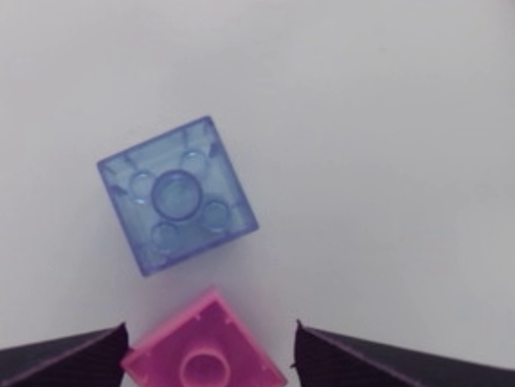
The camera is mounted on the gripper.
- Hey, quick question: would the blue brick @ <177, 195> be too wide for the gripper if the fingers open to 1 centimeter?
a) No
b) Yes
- b
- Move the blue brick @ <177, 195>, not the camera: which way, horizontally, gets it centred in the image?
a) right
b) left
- a
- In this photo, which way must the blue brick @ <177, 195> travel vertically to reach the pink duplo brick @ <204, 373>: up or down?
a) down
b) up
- a
